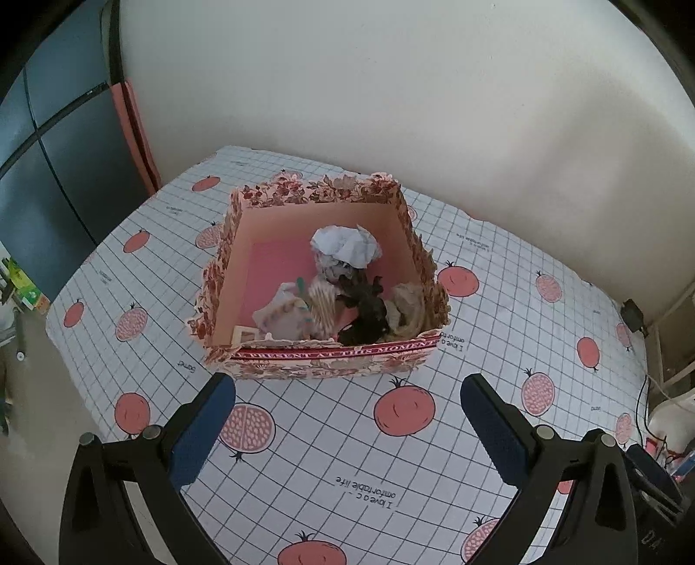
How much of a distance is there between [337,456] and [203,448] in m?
0.221

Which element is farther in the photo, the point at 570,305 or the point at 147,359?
the point at 570,305

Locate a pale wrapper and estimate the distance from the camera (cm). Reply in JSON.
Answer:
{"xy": [282, 313], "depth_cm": 29.3}

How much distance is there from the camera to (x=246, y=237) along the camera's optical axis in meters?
0.372

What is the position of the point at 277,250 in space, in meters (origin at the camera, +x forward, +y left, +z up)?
(0.402, 0.105, 0.078)

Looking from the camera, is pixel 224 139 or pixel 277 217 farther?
pixel 224 139

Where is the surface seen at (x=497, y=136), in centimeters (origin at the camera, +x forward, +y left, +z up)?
(38.6, -29.6, 31.8)

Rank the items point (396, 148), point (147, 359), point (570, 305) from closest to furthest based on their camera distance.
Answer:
point (147, 359) < point (570, 305) < point (396, 148)

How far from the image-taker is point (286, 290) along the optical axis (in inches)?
11.80

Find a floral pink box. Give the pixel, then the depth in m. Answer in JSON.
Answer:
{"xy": [329, 364], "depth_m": 0.253}

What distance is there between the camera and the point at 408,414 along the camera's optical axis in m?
0.282

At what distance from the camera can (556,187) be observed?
381 mm

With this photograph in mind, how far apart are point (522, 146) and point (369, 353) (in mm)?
490

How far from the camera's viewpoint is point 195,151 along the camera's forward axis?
856 mm

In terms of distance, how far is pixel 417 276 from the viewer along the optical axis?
0.981ft

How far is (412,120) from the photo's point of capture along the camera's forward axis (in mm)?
454

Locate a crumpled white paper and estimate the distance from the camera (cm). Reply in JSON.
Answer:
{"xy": [345, 244], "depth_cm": 32.0}

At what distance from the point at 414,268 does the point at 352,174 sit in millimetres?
345

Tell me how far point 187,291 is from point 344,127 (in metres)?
0.496

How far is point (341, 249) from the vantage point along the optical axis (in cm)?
31.8

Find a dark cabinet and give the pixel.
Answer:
(61, 172)
